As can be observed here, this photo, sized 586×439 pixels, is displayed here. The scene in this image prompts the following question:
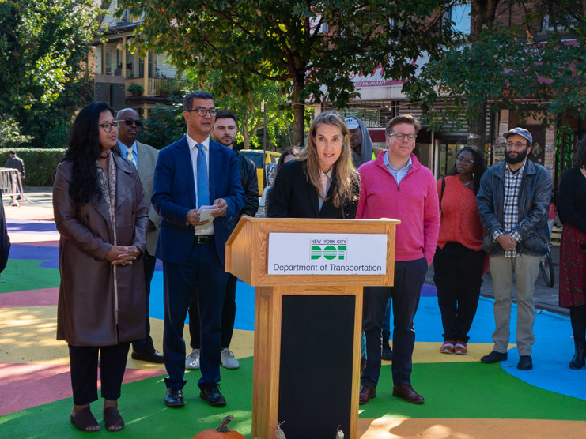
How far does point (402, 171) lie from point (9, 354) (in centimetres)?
376

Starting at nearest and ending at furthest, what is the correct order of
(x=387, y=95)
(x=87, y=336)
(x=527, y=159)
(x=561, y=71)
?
(x=87, y=336)
(x=527, y=159)
(x=561, y=71)
(x=387, y=95)

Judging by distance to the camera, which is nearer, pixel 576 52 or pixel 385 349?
pixel 385 349

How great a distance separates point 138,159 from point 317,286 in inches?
119

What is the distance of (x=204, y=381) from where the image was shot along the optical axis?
5.36 metres

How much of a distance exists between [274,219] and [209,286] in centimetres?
170

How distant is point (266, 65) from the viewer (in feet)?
50.6

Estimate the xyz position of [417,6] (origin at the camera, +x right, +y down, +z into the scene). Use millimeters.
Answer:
(1968, -3358, 12009)

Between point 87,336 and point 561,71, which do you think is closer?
point 87,336

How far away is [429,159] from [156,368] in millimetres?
15199

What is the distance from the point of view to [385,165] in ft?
18.2

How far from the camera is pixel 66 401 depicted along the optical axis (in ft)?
17.4

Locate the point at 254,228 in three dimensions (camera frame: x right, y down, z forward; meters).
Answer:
(-0.19, 0.05, 3.73)

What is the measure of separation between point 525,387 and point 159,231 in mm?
3140

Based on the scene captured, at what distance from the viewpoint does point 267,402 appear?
3.90 metres

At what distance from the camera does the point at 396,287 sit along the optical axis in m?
5.49

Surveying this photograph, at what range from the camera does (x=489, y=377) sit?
6.28 m

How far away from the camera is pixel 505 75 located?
1088 cm

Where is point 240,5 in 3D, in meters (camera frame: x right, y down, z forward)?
(-0.92, -3.70, 13.11)

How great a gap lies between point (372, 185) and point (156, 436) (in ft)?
7.63

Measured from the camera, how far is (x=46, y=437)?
4586 mm

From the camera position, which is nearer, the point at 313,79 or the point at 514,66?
the point at 514,66

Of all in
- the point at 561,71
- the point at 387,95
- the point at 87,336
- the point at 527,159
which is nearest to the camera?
the point at 87,336
